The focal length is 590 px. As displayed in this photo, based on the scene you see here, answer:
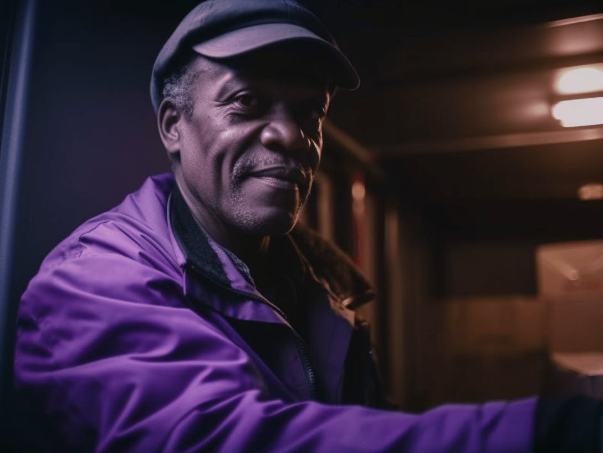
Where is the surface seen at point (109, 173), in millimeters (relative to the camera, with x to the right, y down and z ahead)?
(-460, -127, 1434)

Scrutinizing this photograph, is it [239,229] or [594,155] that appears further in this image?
[594,155]

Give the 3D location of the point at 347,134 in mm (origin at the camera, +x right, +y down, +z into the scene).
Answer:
(218, -431, 2789)

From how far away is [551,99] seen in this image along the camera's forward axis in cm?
226

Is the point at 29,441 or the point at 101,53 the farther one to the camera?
the point at 101,53

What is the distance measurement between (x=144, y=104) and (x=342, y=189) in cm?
174

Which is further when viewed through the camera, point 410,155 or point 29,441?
point 410,155

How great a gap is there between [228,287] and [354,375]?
0.55 m

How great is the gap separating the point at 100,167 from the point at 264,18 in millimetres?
532

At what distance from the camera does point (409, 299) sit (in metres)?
3.82

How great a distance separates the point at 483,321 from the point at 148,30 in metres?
2.73

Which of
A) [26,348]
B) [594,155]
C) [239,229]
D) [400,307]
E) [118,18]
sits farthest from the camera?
[400,307]

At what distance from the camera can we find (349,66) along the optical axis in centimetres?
125

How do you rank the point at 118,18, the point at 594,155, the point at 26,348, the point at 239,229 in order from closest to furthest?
the point at 26,348, the point at 239,229, the point at 118,18, the point at 594,155

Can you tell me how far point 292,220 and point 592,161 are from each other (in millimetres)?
2488

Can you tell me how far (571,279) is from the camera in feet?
8.77

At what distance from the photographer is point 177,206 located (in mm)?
1259

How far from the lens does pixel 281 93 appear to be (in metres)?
1.18

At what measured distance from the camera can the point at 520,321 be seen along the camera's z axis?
3.45 metres

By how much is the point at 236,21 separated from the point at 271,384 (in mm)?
697

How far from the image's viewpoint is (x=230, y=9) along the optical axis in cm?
117

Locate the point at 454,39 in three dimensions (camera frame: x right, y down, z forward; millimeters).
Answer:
(421, -514, 1631)

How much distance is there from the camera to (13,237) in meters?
1.16
